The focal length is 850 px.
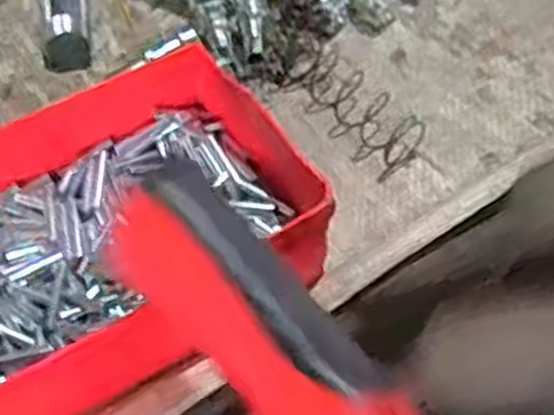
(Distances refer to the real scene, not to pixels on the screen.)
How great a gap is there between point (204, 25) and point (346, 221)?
13.0 cm

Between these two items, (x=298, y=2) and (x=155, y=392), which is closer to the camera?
(x=155, y=392)

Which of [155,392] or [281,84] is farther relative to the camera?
[281,84]

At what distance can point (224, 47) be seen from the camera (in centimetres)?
43.1

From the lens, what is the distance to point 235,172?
0.375 meters

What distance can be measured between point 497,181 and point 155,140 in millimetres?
155

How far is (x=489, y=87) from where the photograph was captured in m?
0.433

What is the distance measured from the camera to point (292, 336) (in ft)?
0.799

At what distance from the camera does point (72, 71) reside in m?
0.434

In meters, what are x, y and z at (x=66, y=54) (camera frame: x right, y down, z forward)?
(-0.107, -0.078, 0.430)

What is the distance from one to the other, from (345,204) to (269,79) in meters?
0.079

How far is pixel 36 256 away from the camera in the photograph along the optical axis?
1.132 ft

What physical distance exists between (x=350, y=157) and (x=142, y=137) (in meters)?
0.101

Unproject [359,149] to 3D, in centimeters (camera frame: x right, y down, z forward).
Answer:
(3.9, -2.8, 41.3)

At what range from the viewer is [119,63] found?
44.4 cm

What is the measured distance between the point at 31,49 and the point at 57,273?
0.153 m

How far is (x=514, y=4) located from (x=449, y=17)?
34 millimetres

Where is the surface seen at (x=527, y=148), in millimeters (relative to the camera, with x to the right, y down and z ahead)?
(115, -27, 406)

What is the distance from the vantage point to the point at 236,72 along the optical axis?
0.427 metres

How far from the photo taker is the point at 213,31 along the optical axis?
436 mm
